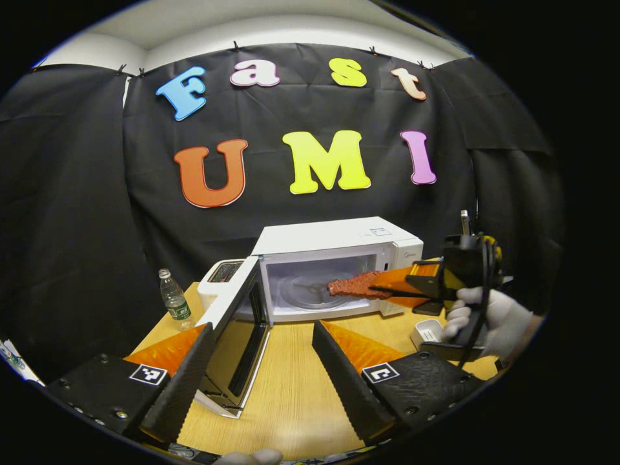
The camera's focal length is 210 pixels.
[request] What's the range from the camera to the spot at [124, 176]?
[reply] Approximately 55.4 centimetres.
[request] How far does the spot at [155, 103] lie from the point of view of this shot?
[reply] Approximately 55.7 centimetres.
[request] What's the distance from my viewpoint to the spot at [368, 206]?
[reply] Approximately 85.2 centimetres.
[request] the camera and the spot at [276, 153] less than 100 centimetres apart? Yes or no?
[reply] Yes.
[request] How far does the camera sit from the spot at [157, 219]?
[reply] Approximately 66.4 centimetres.
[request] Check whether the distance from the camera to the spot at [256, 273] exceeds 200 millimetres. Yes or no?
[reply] Yes.
